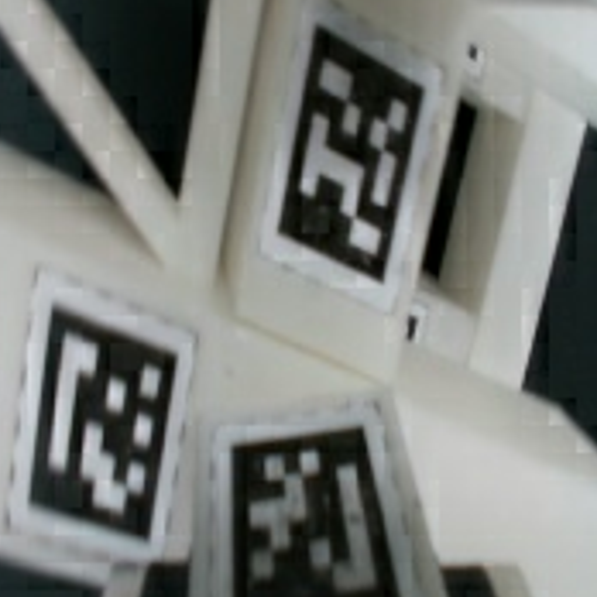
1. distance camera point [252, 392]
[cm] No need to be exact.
9 cm
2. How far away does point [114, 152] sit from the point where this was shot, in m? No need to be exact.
0.09 m
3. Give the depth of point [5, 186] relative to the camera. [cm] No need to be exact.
9 cm
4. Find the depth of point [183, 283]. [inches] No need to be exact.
4 in
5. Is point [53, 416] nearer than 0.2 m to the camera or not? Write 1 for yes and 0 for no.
1
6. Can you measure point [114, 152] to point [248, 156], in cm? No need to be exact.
2 cm
